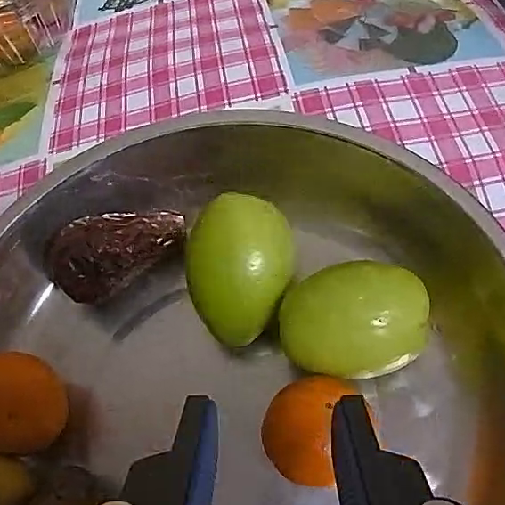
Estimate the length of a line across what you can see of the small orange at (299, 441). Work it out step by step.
Physical span ≈ 3.6 cm
Endpoints: (290, 482), (316, 375)
Apparent span = sqrt((316 - 290)^2 + (482 - 375)^2) = 110 px
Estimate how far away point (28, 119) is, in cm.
27.9
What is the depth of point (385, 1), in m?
0.29
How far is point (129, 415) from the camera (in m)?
0.20
